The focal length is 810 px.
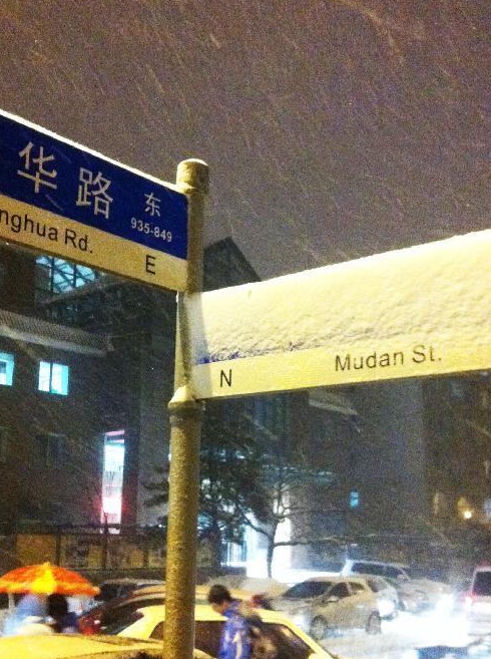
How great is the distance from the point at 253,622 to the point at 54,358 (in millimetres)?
28884

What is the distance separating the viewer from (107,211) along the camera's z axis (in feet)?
10.8

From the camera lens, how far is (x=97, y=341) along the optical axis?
3690cm

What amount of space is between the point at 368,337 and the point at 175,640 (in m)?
1.36

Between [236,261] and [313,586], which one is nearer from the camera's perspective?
[313,586]

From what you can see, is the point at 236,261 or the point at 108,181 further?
the point at 236,261

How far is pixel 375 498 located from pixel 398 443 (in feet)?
13.4

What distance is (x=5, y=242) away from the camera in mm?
3030

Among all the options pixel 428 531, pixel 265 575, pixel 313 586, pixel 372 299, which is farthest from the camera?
pixel 428 531

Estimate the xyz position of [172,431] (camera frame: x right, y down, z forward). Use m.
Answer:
(-0.30, 0.42, 3.35)

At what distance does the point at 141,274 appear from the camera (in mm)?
3338

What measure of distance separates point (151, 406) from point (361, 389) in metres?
16.4

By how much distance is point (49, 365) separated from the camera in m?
35.1

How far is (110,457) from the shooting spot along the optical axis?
36510mm

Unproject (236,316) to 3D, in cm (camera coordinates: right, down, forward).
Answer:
(-4, -5, 339)

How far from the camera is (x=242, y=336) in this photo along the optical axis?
10.9 feet

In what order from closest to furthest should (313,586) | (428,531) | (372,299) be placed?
(372,299) → (313,586) → (428,531)

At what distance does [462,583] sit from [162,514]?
524 inches

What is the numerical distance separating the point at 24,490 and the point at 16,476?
0.67 metres

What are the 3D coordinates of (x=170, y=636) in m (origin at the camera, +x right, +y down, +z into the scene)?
(-0.29, 1.18, 3.07)

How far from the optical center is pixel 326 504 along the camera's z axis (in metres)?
41.8

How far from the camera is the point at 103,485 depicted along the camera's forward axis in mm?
36052

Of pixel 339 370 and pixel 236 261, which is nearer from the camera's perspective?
pixel 339 370
